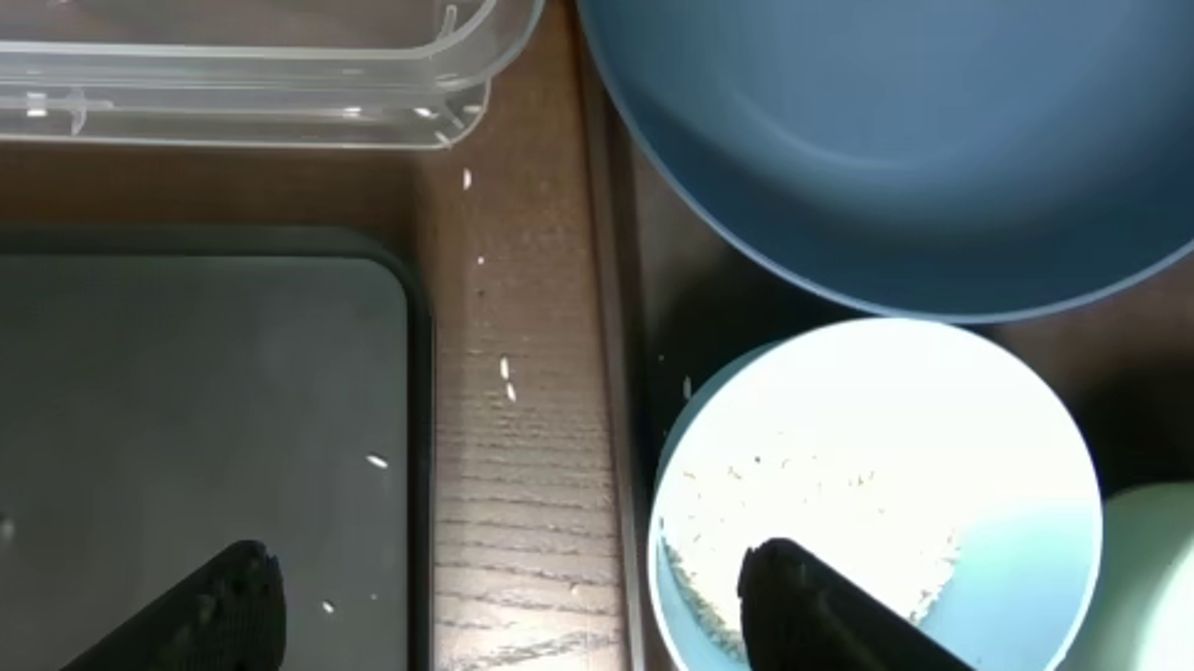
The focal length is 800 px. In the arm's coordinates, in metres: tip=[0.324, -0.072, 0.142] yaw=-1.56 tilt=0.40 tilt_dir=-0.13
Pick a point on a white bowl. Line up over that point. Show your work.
White bowl: at (909, 386)
Going straight down, the gripper lands at: (473, 378)
Offset right in the image ≈ 0.123 m
Offset up in the image ≈ 0.003 m
Image right, in the arm's axes = (cos(yaw), sin(yaw)) = (cos(-1.56), sin(-1.56)) = (0.011, -1.000)
Image up, in the arm's axes = (-sin(yaw), cos(yaw)) = (1.000, 0.011)
Move = offset right × image right + offset up × image up = 0.123 × (0.011, -1.000) + 0.003 × (1.000, 0.011) = (0.004, -0.123) m
New position = tip + move = (0.324, -0.072) + (0.004, -0.123) = (0.328, -0.195) m
Length of the move = √(0.004² + (-0.123)²) = 0.123 m
Already lined up (within 0.02 m)? 0.123 ≥ 0.02, so no
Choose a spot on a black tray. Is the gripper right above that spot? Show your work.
Black tray: at (33, 410)
Going straight down, the gripper lands at: (473, 378)
Offset right in the image ≈ -0.133 m
Offset up in the image ≈ -0.011 m
Image right, in the arm's axes = (cos(yaw), sin(yaw)) = (cos(-1.56), sin(-1.56)) = (0.011, -1.000)
Image up, in the arm's axes = (-sin(yaw), cos(yaw)) = (1.000, 0.011)
Move = offset right × image right + offset up × image up = -0.133 × (0.011, -1.000) + (-0.011) × (1.000, 0.011) = (-0.012, 0.133) m
New position = tip + move = (0.324, -0.072) + (-0.012, 0.133) = (0.312, 0.061) m
Length of the move = √((-0.012)² + 0.133²) = 0.134 m
Lined up (within 0.02 m)? 0.134 ≥ 0.02, so no
